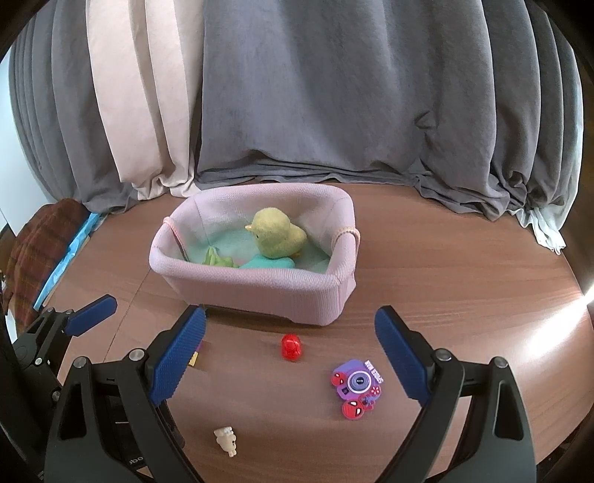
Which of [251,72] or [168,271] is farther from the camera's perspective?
[251,72]

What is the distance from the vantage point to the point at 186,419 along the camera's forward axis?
0.603 feet

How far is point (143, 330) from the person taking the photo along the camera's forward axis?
276 millimetres

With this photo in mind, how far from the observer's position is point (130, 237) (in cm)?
45.9

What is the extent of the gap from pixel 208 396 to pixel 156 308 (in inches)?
6.67

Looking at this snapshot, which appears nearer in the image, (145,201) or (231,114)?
(231,114)

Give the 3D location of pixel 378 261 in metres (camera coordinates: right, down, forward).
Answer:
(0.132, 0.030, 0.328)

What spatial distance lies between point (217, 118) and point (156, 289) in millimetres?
336

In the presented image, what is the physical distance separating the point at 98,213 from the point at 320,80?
720mm

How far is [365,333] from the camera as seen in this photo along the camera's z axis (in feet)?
0.818

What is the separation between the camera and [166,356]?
6.9 centimetres

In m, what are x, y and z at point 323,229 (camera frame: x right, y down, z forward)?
(0.039, -0.015, 0.275)

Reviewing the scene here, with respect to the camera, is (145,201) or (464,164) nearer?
(464,164)

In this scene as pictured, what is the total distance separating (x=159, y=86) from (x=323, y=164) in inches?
15.86

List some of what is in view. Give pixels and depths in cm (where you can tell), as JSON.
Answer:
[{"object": "yellow-green plush chick", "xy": [276, 238], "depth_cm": 26.2}, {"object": "small green toy", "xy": [217, 260]}, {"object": "plaid cloth", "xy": [37, 245]}]

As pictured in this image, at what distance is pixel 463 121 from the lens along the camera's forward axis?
263 mm

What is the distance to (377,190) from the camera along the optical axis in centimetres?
46.9

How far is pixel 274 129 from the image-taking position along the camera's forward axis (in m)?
0.430
